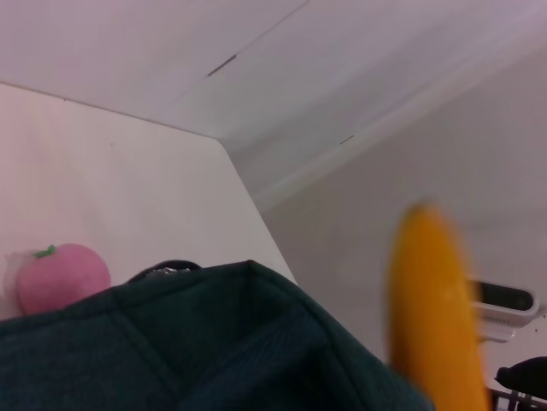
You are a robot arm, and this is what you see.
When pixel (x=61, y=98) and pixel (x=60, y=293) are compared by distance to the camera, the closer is pixel (x=60, y=293).
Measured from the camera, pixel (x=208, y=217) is 0.69 meters away.
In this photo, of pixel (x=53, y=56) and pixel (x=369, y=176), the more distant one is pixel (x=369, y=176).
